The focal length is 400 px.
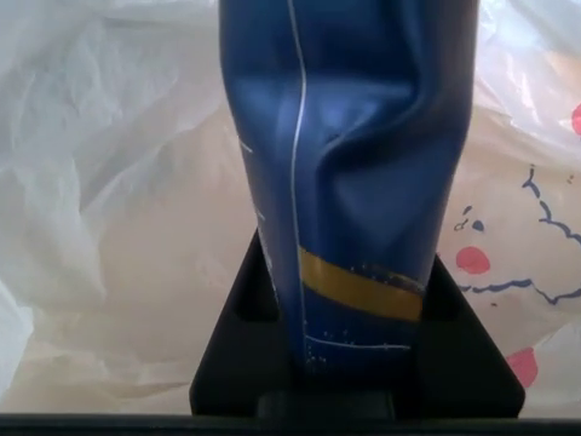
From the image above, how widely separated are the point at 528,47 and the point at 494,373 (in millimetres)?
154

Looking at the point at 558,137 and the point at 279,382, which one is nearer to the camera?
the point at 279,382

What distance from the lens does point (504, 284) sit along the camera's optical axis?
0.180 m

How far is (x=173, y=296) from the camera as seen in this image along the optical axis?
0.570 feet

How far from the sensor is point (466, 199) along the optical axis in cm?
21.4

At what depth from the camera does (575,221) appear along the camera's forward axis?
194 mm

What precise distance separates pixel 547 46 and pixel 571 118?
0.034m

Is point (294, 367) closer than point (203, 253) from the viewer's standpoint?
Yes

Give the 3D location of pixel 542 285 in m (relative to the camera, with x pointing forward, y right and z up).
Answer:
(0.179, 0.117, -0.031)

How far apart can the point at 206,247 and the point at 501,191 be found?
0.507ft

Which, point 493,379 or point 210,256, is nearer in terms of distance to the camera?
point 493,379

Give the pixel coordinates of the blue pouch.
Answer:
[350,182]

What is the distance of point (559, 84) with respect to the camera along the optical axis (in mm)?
167

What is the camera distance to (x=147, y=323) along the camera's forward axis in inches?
6.65

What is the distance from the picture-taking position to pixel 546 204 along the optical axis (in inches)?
7.88

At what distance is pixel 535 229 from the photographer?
201mm

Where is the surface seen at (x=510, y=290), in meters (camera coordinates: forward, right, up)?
(0.178, 0.101, -0.033)
